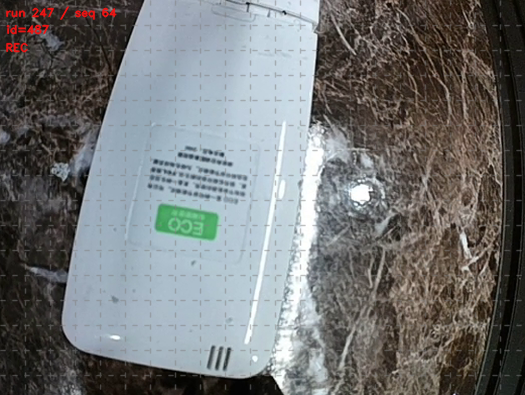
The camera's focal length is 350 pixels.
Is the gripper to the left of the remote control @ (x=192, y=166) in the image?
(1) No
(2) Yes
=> 1
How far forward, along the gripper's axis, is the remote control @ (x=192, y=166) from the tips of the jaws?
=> 1.8cm
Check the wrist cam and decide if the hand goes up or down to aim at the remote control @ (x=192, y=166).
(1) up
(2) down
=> 1
